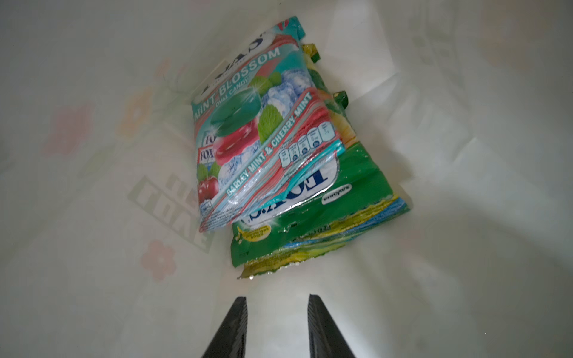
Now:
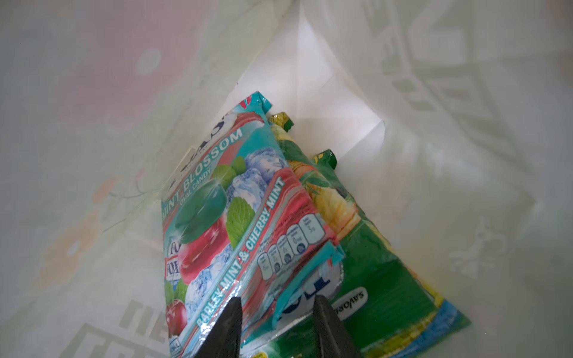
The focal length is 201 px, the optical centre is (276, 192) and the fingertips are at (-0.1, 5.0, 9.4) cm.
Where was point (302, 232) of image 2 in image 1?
[319, 133]
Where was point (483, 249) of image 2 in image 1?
[433, 171]
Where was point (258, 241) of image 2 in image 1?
[282, 141]
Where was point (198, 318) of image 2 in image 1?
[227, 189]
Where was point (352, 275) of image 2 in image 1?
[344, 175]
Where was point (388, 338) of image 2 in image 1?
[358, 213]
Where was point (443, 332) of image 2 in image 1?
[392, 213]
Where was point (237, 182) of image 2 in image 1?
[272, 92]
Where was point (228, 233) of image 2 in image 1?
[258, 132]
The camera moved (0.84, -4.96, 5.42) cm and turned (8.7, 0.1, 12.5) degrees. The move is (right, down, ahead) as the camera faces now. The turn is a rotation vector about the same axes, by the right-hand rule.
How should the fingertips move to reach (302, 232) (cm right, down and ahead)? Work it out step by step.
In image 1: (319, 133)
Lens distortion: small, but non-square pixels can throw off triangulation
Depth by eye: about 10.7 cm
Right of the camera = (x - centre x) * depth / focal length = (302 - 276) * 10.7 / 201 = 1.4 cm
Down from the camera = (y - centre y) * depth / focal length = (232 - 192) * 10.7 / 201 = 2.1 cm
Offset = (right, down, depth) - fingertips = (1.4, 2.1, 10.7) - (-0.1, 5.0, 9.4) = (1.5, -2.9, 1.3) cm
If I closed now, would that point be between the fingertips? no
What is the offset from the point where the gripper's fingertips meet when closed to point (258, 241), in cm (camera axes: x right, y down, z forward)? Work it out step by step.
In image 1: (282, 141)
Lens distortion: small, but non-square pixels can throw off triangulation
Depth by eye: about 11.9 cm
Right of the camera: about -1.0 cm
Down from the camera: about 2.7 cm
Offset = (right, down, depth) - fingertips = (-1.0, 2.7, 11.9) - (-0.1, 5.0, 9.4) = (-0.9, -2.3, 2.5) cm
If I closed now, would that point be between the fingertips? no
